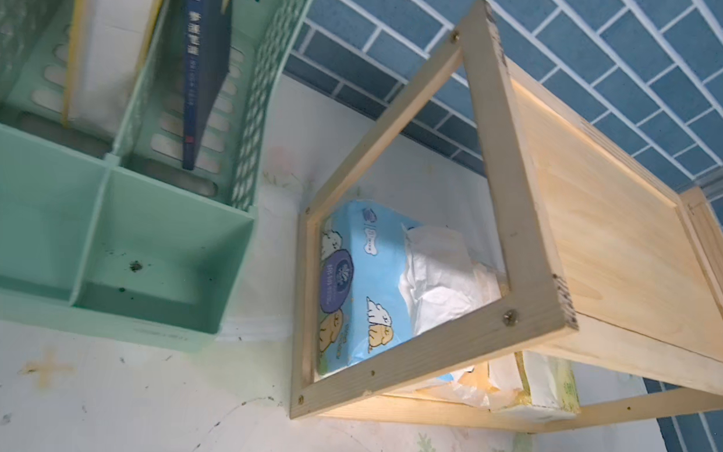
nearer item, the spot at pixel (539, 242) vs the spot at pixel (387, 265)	The spot at pixel (539, 242).
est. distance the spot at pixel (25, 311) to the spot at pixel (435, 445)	0.333 m.
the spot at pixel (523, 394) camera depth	0.348 m.
